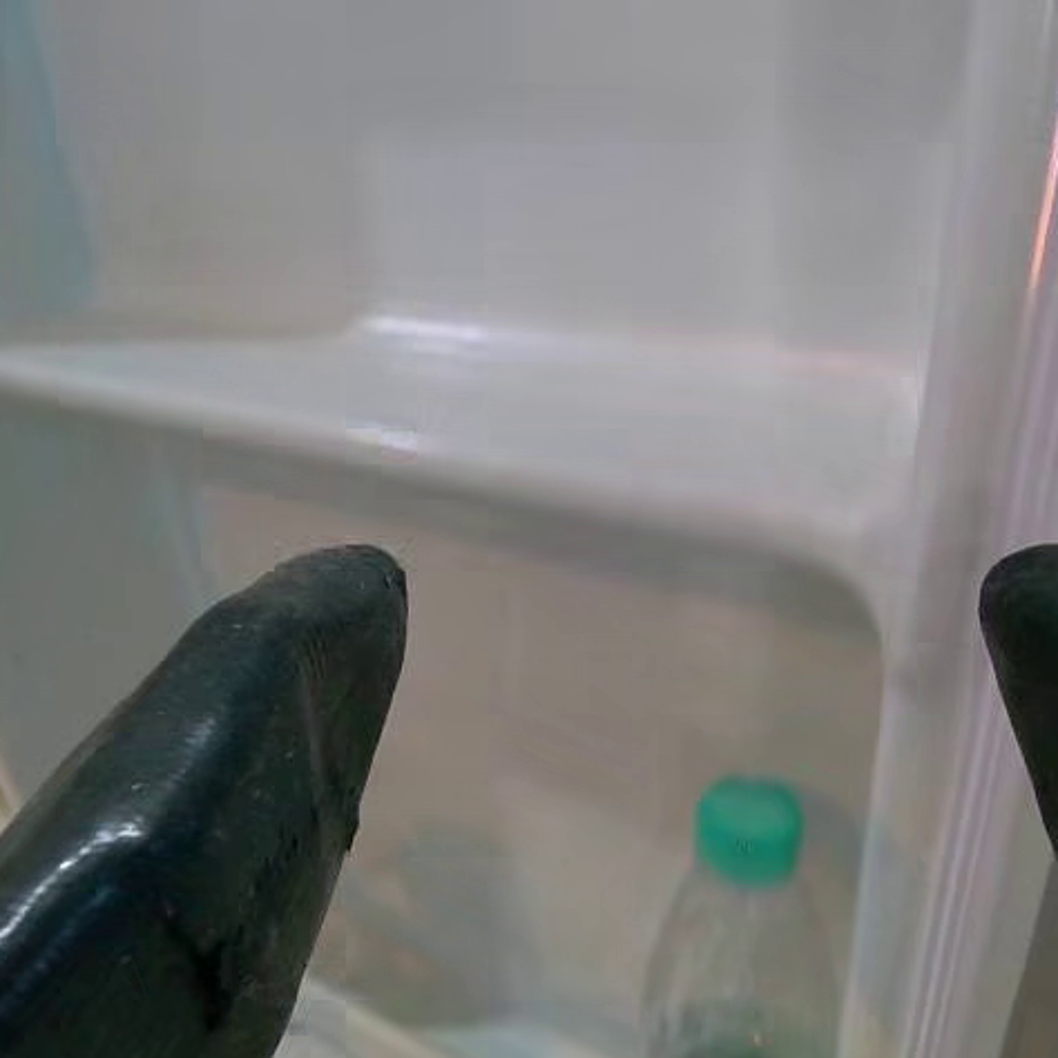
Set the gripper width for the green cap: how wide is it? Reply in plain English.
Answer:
The estimated width of the green cap is 28 mm.
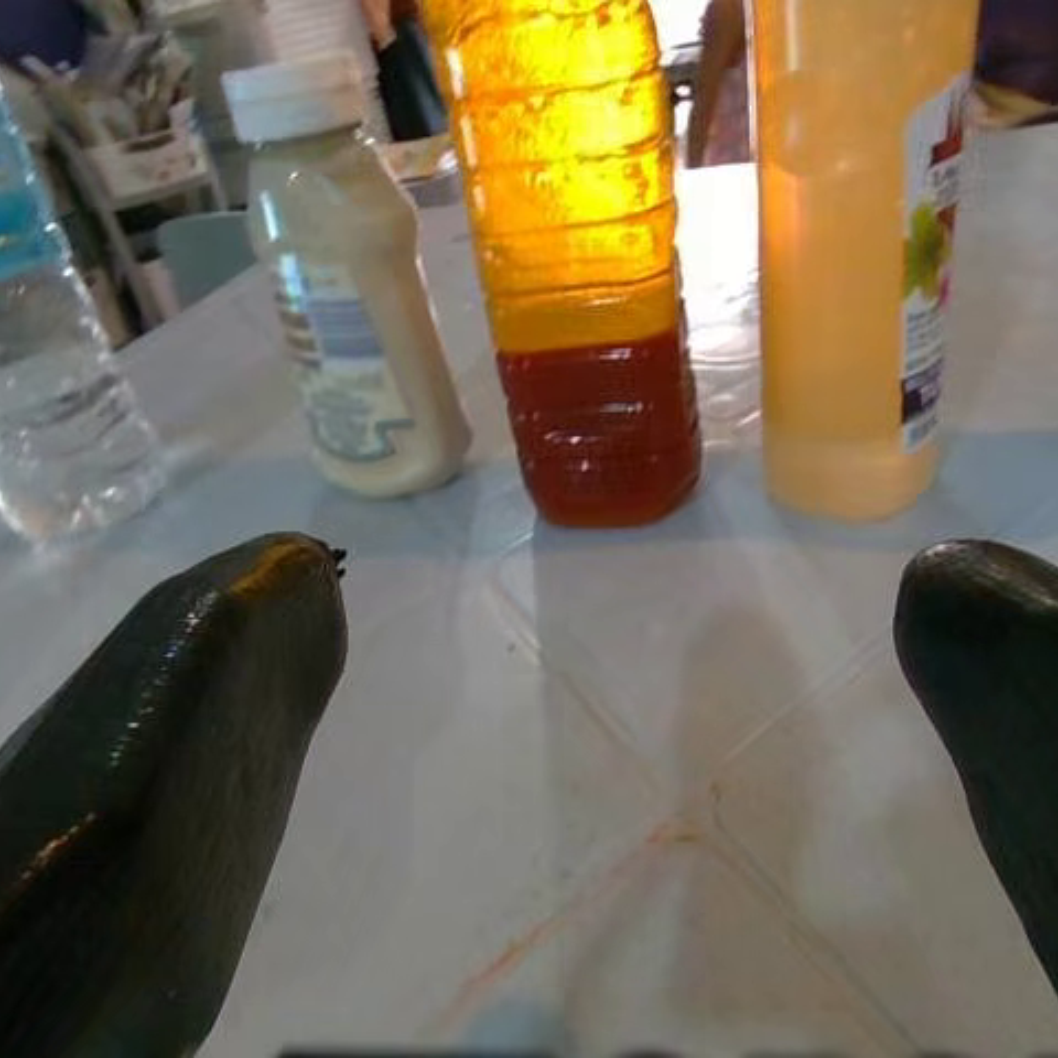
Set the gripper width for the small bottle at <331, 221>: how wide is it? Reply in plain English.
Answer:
The estimated width of the small bottle at <331, 221> is 45 mm.
